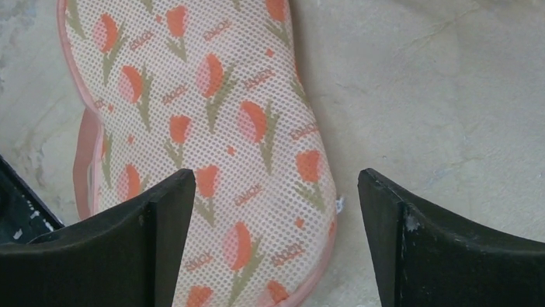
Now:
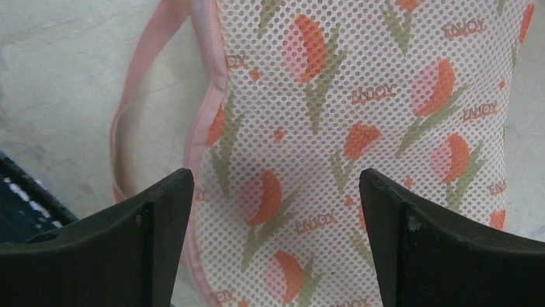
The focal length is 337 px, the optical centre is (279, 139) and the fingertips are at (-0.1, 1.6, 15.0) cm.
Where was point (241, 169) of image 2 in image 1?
[115, 167]
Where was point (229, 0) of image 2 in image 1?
[85, 73]
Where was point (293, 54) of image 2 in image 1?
[124, 89]
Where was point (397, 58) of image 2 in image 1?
[182, 66]
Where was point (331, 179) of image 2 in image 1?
[169, 161]
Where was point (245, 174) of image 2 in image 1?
[118, 170]
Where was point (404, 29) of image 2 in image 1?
[181, 48]
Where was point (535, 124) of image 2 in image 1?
[375, 76]
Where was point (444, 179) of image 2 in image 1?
[255, 140]
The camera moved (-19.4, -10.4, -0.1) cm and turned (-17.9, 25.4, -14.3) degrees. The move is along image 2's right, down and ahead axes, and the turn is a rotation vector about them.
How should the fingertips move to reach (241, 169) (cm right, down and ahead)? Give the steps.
In image 1: (115, 167)
Lens distortion: small
Corrected for the turn = (115, 167) rotated by (17.9, -25.4, 14.3) degrees = (-148, -42)
Shift in x = -148 − 241 = -389 px
Pixels from centre = -148 − 279 = -427 px
Depth = (focal length × move right − pixels from centre × move ahead) / shift = (337 × (-19.4) − (-427) × (-0.1)) / (-389) = (-6537.8 − 42.7) / (-389) = -6580.5 / (-389) = 16.9 cm
Right of the camera = (x − centre x) × depth / focal length = (241 − 279) × 16.9 / 337 = -1.9 cm
Down from the camera = (y − centre y) × depth / focal length = (169 − 139) × 16.9 / 337 = 1.5 cm
Offset = (right, down, depth) − fingertips = (-1.9, 1.5, 16.9) − (-0.1, 1.6, 15.0) = (-1.8, -0.1, 1.9) cm
Between the fingers? maybe
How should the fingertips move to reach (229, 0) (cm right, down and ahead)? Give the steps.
In image 1: (85, 73)
Lens distortion: small
Corrected for the turn = (85, 73) rotated by (17.9, -25.4, 14.3) degrees = (-228, -245)
Shift in x = -228 − 229 = -457 px
Pixels from centre = -228 − 279 = -507 px
Depth = (focal length × move right − pixels from centre × move ahead) / shift = (337 × (-19.4) − (-507) × (-0.1)) / (-457) = (-6537.8 − 50.7) / (-457) = -6588.5 / (-457) = 14.4 cm
Right of the camera = (x − centre x) × depth / focal length = (229 − 279) × 14.4 / 337 = -2.1 cm
Down from the camera = (y − centre y) × depth / focal length = (0 − 139) × 14.4 / 337 = -5.9 cm
Offset = (right, down, depth) − fingertips = (-2.1, -5.9, 14.4) − (-0.1, 1.6, 15.0) = (-2.0, -7.5, -0.6) cm
Between the fingers? no
